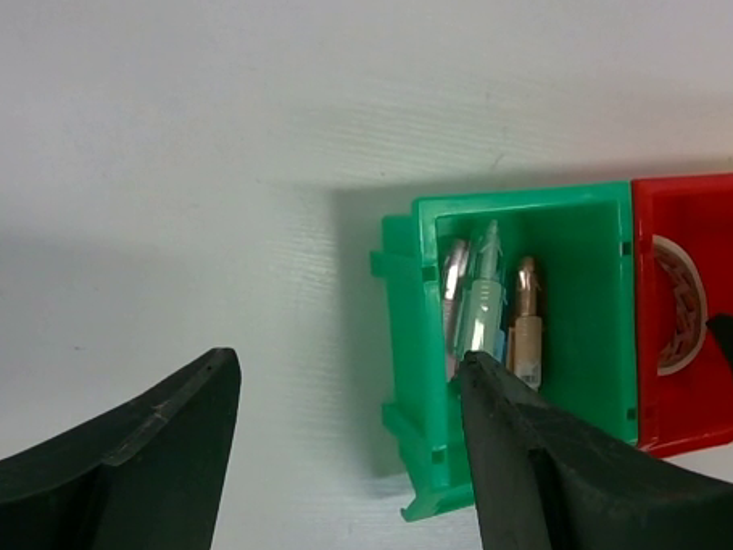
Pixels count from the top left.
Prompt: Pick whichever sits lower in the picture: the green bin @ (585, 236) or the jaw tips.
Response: the jaw tips

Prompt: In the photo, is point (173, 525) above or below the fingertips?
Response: below

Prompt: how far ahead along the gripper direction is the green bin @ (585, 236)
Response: 0.153 meters

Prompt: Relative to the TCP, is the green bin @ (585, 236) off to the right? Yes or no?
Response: yes

